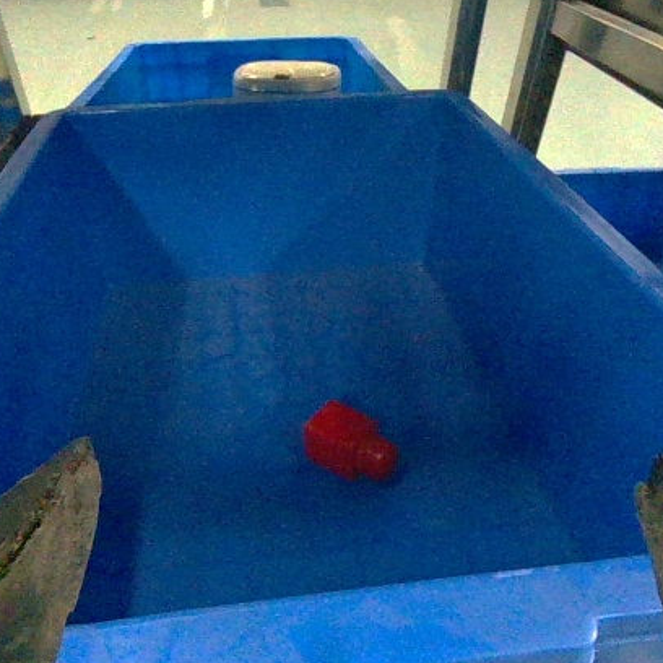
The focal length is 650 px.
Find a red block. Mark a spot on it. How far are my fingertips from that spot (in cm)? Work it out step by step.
Where the fingertips would meet: pixel (372, 465), depth ≈ 10.1 cm
Red block: pixel (345, 442), depth ≈ 41.2 cm
Ahead = object depth - fingertip depth = 41.2 - 10.1 = 31.1 cm
Right of the fingertips ≈ 1.1 cm
Down from the fingertips ≈ 5.6 cm
Total distance = sqrt(ahead^2 + right^2 + down^2) = sqrt(31.1^2 + 1.1^2 + 5.6^2) = 31.6 cm
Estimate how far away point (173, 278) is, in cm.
63.1
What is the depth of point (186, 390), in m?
0.508
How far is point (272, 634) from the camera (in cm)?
16.3
